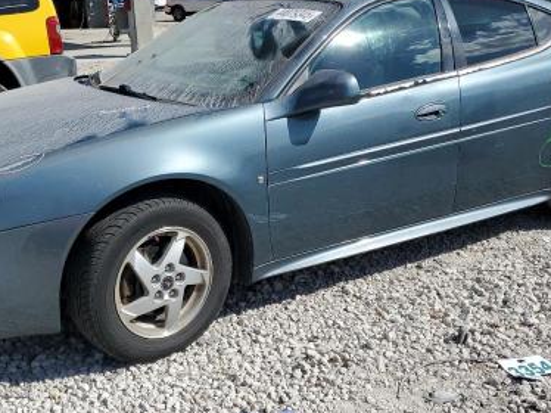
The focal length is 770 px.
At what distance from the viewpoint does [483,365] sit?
3.27 meters

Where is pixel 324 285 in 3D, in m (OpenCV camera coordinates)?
(0.25, 0.41, 4.03)

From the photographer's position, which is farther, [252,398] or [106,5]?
[106,5]

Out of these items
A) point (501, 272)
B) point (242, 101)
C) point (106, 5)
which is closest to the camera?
point (242, 101)

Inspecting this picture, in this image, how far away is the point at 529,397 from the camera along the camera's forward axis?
9.87 feet

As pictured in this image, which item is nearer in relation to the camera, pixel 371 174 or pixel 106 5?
pixel 371 174

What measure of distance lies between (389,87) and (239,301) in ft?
4.24

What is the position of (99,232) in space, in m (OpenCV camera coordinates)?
(-0.69, 0.10, 3.02)

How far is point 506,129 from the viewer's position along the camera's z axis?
411 cm

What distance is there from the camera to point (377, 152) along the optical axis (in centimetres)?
366

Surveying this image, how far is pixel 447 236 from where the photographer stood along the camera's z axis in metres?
4.66

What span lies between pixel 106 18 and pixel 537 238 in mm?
26830

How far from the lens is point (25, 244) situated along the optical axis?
291cm

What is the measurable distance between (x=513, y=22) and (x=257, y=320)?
2214 millimetres

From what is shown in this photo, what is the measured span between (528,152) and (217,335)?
2002 mm

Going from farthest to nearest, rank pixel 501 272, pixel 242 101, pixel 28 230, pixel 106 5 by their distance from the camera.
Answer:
pixel 106 5 > pixel 501 272 > pixel 242 101 > pixel 28 230

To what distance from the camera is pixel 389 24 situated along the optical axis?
384cm

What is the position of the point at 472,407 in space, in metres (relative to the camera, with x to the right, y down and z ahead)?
(0.74, 0.75, 2.96)

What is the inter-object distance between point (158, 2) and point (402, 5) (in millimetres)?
36979

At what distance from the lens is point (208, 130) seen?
328 cm

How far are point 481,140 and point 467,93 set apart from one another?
260 millimetres

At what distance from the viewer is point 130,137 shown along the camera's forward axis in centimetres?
315

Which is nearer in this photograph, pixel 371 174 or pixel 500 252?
pixel 371 174
